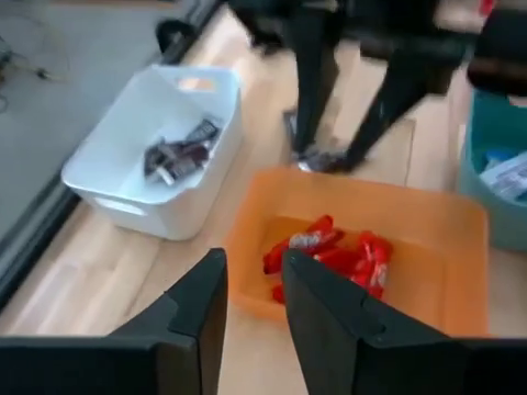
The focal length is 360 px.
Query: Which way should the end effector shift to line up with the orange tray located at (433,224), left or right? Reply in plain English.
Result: In the photo, the orange tray is found to the right of the gripper.
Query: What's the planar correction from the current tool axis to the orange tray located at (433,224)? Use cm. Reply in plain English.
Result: The sideways and vertical offset from the gripper's axis to the orange tray located at (433,224) is 16.6 cm right and 6.5 cm down.
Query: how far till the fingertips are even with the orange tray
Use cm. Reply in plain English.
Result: The forward distance from the fingertips along the gripper's axis to the orange tray is 17.6 cm.
